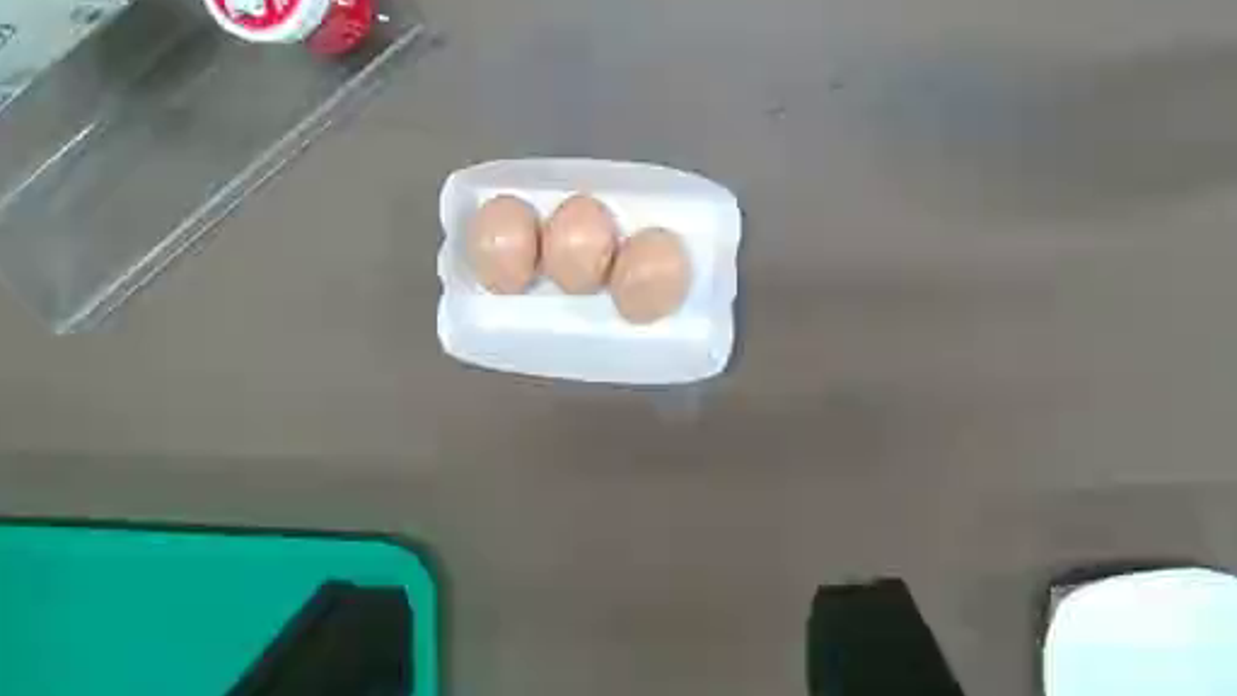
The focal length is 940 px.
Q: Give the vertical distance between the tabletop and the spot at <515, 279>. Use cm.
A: About 3.5 centimetres
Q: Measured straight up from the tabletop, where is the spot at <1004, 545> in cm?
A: About 0.0 centimetres
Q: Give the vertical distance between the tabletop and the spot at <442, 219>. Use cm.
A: About 2.0 centimetres
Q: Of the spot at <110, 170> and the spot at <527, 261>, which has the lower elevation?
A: The spot at <110, 170>
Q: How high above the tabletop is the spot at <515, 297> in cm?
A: About 1.8 centimetres
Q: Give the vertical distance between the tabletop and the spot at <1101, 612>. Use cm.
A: About 2.2 centimetres
